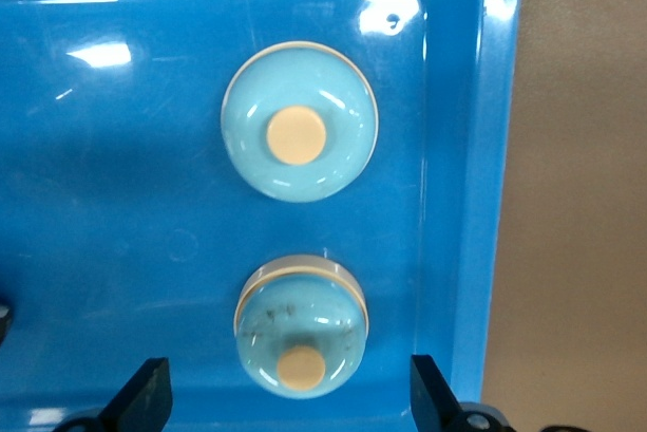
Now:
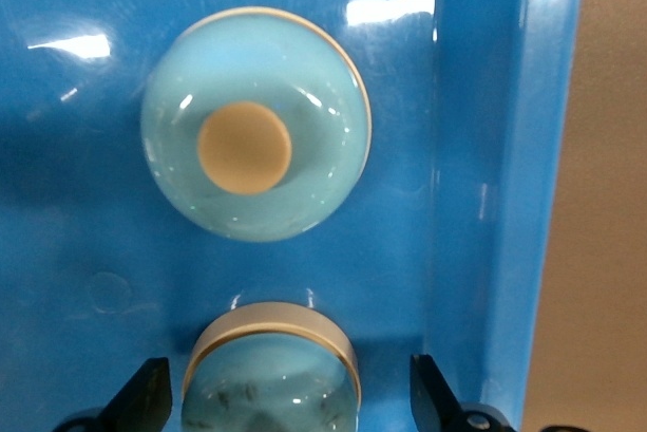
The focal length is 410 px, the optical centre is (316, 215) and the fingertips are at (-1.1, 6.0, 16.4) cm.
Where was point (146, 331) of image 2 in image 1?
[208, 275]
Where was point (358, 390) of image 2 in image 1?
[366, 321]
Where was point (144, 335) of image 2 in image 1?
[206, 278]
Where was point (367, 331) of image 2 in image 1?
[373, 279]
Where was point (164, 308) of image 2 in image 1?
[222, 258]
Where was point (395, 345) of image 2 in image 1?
[394, 292]
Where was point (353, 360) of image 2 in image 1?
[361, 296]
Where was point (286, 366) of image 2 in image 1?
[315, 295]
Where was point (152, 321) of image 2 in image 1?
[213, 267]
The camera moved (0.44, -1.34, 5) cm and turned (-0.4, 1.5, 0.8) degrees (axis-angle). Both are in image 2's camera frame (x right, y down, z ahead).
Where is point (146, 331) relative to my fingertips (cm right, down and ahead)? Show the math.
In image 1: (208, 275)
Lens distortion: small
Corrected for the turn = (208, 275) rotated by (0.4, -1.5, -0.8) degrees = (197, 274)
Shift in y = 274 - 331 = -57 px
Pixels from centre = 274 - 215 = 59 px
Depth = (focal length * move down - pixels from centre * move ahead) / shift = (410 * (-1.34) - 59 * 5) / (-57) = (-549.4 - 295) / (-57) = -844.4 / (-57) = 14.8 cm
Right of the camera = (x - centre x) * depth / focal length = (146 - 316) * 14.8 / 410 = -6.1 cm
Down from the camera = (y - centre y) * depth / focal length = (331 - 215) * 14.8 / 410 = 4.2 cm
Offset = (right, down, depth) - fingertips = (-6.1, 4.2, 14.8) - (-1.1, 6.0, 16.4) = (-5.0, -1.8, -1.6) cm
Between the fingers? no
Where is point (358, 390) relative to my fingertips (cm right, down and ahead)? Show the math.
In image 1: (366, 321)
Lens distortion: small
Corrected for the turn = (366, 321) rotated by (0.4, -1.5, -0.8) degrees = (357, 317)
Shift in y = 317 - 390 = -73 px
Pixels from centre = 317 - 215 = 102 px
Depth = (focal length * move down - pixels from centre * move ahead) / shift = (410 * (-1.34) - 102 * 5) / (-73) = (-549.4 - 510) / (-73) = -1059.4 / (-73) = 14.5 cm
Right of the camera = (x - centre x) * depth / focal length = (358 - 316) * 14.5 / 410 = 1.5 cm
Down from the camera = (y - centre y) * depth / focal length = (390 - 215) * 14.5 / 410 = 6.2 cm
Offset = (right, down, depth) - fingertips = (1.5, 6.2, 14.5) - (-1.1, 6.0, 16.4) = (2.6, 0.2, -1.9) cm
Between the fingers? maybe
